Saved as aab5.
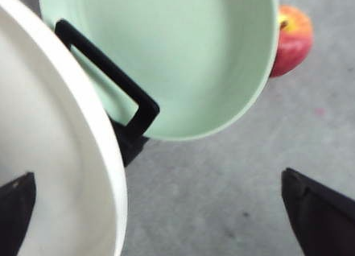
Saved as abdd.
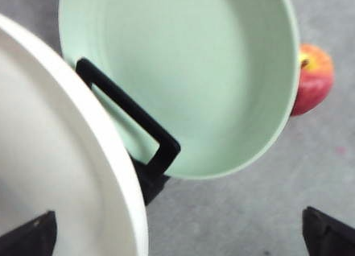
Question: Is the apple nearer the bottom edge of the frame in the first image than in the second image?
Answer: no

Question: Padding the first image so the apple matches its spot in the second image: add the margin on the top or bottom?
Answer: top

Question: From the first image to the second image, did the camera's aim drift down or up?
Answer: up

